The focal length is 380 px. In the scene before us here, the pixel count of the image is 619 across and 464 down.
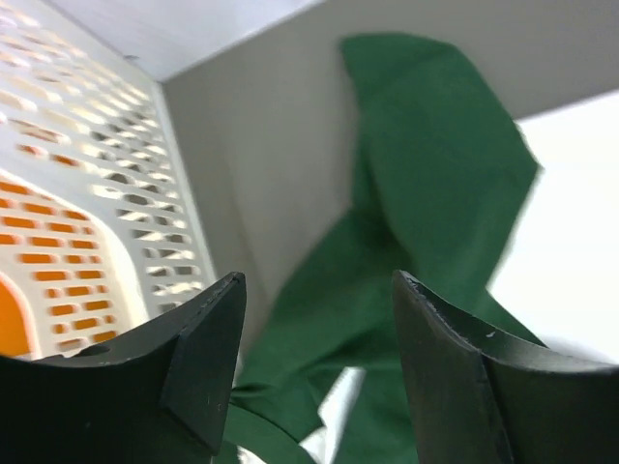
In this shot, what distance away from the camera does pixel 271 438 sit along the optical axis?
278 mm

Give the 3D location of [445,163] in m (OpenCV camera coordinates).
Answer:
(0.078, -0.041, 0.225)

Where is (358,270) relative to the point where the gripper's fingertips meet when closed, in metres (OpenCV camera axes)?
(0.029, 0.006, 0.108)

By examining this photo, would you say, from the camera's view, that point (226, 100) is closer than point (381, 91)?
No

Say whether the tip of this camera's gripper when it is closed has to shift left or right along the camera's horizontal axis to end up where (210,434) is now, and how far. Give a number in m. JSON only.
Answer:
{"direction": "left", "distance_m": 0.030}

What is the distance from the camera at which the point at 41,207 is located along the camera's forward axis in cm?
26.5

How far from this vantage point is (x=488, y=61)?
26.0cm

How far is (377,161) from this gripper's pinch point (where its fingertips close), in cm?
11.5

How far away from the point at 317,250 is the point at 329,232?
0.016 m

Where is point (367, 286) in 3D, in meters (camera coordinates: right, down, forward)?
(0.034, 0.035, 0.248)

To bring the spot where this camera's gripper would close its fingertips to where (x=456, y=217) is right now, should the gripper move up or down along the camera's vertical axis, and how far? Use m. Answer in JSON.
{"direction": "up", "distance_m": 0.028}

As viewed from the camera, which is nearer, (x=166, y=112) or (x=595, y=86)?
(x=595, y=86)

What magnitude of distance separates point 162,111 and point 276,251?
0.156 metres

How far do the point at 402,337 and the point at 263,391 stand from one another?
0.177m

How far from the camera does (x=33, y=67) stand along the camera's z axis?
197mm

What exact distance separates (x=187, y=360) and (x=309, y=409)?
0.211 m

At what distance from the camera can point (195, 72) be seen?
1.046ft

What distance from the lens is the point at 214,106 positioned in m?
0.312

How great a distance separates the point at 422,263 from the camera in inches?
8.64

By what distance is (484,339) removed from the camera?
3.17 inches

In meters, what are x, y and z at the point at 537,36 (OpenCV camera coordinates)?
(0.152, -0.134, 0.254)

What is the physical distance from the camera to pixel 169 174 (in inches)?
11.56

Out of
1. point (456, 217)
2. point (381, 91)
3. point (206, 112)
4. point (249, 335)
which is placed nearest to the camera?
point (456, 217)

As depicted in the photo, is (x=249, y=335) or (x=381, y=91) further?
(x=249, y=335)

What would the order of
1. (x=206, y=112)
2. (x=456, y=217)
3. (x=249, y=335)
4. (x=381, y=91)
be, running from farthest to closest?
(x=206, y=112) → (x=249, y=335) → (x=381, y=91) → (x=456, y=217)

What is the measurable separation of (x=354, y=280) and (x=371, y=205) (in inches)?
2.08

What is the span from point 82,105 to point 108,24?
0.245 feet
